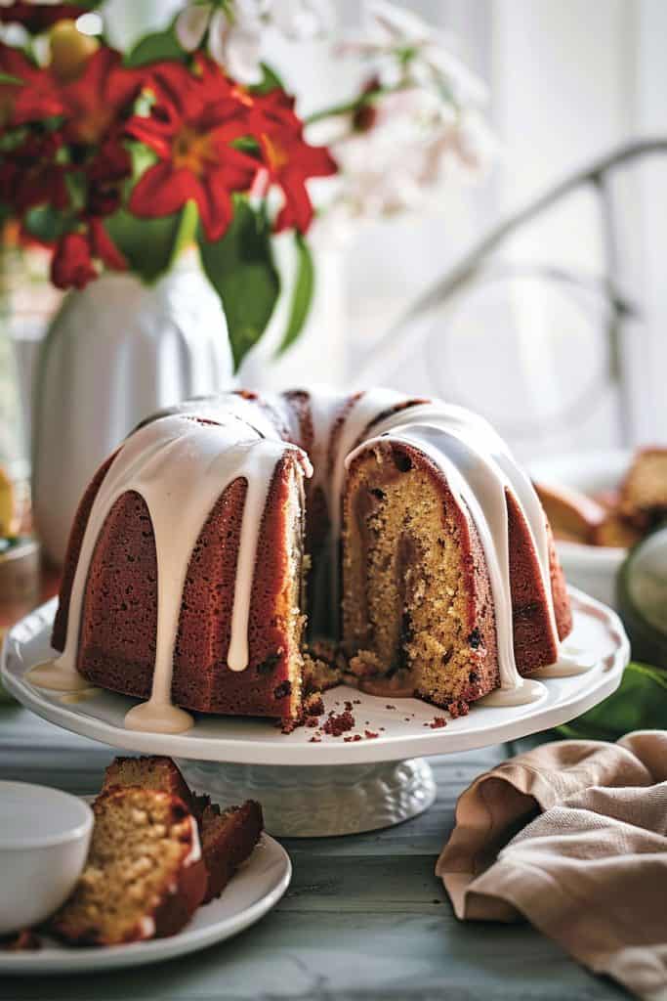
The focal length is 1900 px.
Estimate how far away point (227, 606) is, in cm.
90.0
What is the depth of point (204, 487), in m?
0.903
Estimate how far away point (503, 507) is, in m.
0.937
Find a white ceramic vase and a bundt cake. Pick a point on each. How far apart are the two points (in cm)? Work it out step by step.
White ceramic vase: pixel (116, 378), depth ≈ 116.3 cm
Bundt cake: pixel (303, 555), depth ≈ 96.9 cm
Offset across the image ≈ 15.6 cm
Depth offset = 116.3 − 96.9 = 19.4 cm
Straight-line distance = √(offset across the image² + depth offset²) = √(15.6² + 19.4²) = 24.9 cm
